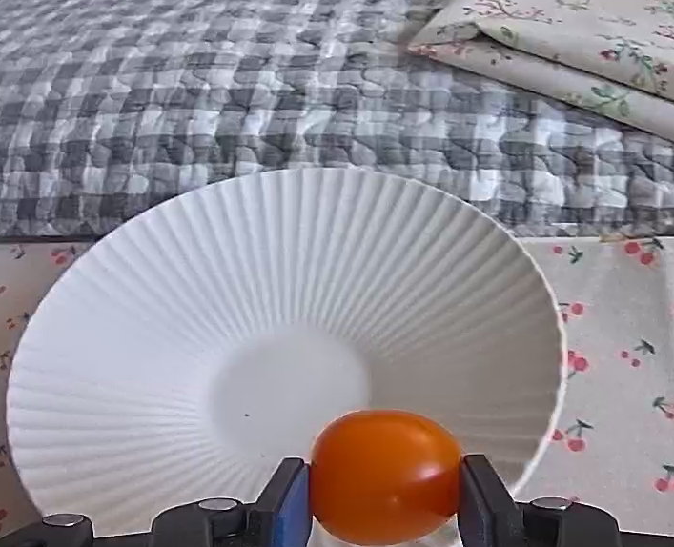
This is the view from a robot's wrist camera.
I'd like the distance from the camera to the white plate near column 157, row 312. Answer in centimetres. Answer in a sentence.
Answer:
The scene depth at the white plate near column 157, row 312 is 31 centimetres.
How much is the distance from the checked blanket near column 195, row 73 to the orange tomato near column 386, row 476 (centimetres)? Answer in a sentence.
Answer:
The Euclidean distance from the checked blanket near column 195, row 73 to the orange tomato near column 386, row 476 measures 33 centimetres.
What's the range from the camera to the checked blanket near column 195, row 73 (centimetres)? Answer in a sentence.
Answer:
The z-distance from the camera to the checked blanket near column 195, row 73 is 41 centimetres.
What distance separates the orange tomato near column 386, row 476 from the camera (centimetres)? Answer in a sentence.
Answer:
The z-distance from the camera to the orange tomato near column 386, row 476 is 13 centimetres.
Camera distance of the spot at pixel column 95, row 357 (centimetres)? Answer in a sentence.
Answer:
In this image, the depth of the spot at pixel column 95, row 357 is roughly 29 centimetres.
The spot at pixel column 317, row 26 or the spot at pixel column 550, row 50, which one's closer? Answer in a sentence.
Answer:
Checking the spot at pixel column 550, row 50 against the spot at pixel column 317, row 26, the one with less depth is the spot at pixel column 550, row 50.
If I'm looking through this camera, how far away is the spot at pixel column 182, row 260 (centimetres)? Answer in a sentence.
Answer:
The distance from the camera to the spot at pixel column 182, row 260 comes out to 33 centimetres.
